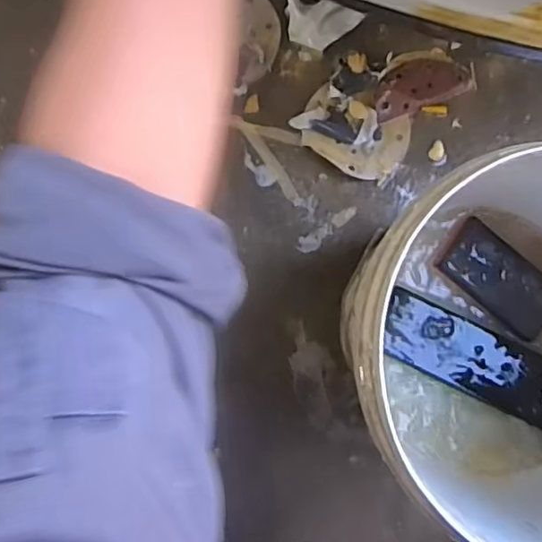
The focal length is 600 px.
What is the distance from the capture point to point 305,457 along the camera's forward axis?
2.569 feet

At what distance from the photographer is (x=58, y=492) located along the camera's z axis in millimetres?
192

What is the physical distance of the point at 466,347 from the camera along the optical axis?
63.6 centimetres

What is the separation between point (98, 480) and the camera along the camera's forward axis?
19.8cm

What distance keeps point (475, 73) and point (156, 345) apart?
0.722 metres

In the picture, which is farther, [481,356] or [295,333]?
[295,333]

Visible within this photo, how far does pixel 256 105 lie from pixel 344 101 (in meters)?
0.119

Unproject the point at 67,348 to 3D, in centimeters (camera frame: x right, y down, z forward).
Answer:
(-6.7, 2.4, 20.9)

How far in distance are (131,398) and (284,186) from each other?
60.7cm

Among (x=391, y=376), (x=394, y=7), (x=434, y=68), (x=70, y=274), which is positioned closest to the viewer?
(x=70, y=274)

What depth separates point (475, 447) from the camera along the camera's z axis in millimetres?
636

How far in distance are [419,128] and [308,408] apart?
0.396 meters

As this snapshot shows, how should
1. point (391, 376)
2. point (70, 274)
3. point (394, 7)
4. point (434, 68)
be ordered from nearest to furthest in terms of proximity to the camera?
point (70, 274) → point (394, 7) → point (391, 376) → point (434, 68)

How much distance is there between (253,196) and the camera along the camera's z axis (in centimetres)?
79.5

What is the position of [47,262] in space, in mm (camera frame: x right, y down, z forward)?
(-83, -5, 234)

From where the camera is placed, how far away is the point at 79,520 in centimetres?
19.1

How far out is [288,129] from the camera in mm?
794

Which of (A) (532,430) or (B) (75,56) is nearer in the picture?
(B) (75,56)

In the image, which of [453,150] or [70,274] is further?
[453,150]

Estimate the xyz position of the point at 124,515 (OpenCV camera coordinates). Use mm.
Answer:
(-44, 74, 200)

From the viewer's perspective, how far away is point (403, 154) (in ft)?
2.623

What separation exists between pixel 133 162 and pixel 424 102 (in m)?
0.607

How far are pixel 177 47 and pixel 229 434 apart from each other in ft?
2.007
